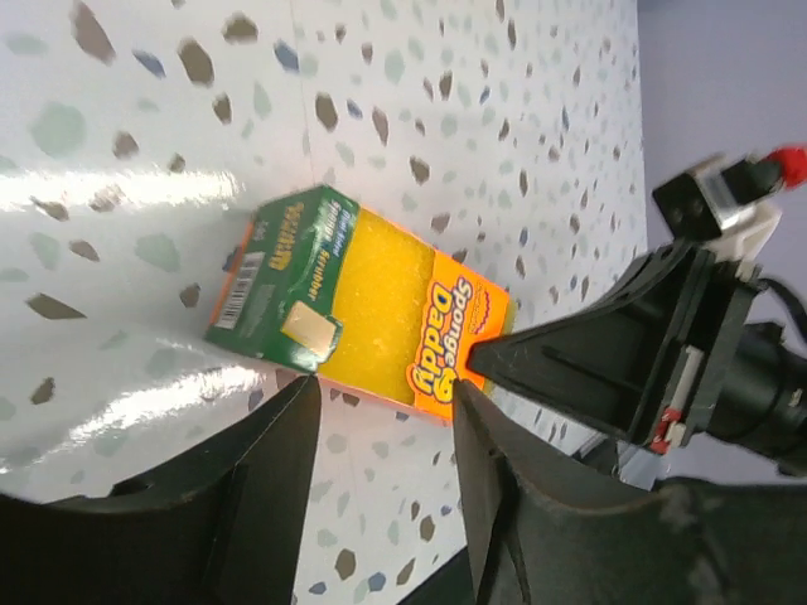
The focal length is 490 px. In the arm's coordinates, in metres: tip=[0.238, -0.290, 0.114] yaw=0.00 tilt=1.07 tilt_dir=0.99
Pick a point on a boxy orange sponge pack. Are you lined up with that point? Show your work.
Boxy orange sponge pack: at (334, 293)
Going straight down, the gripper lands at: (295, 370)
Gap right in the image ≈ 0.015 m
Gap up in the image ≈ 0.028 m
Image right, in the arm's axes = (cos(yaw), sin(yaw)) = (cos(0.00), sin(0.00)) = (1.000, 0.000)
Image up, in the arm's axes = (-sin(yaw), cos(yaw)) = (0.000, 1.000)
Move = gap right × image right + gap up × image up = 0.015 × (1.000, 0.000) + 0.028 × (0.000, 1.000) = (0.015, 0.028) m
New position = tip + move = (0.238, -0.290) + (0.015, 0.028) = (0.253, -0.262) m
Distance to move = √(0.015² + 0.028²) = 0.032 m
Lined up (within 0.02 m)? 0.032 ≥ 0.02, so no
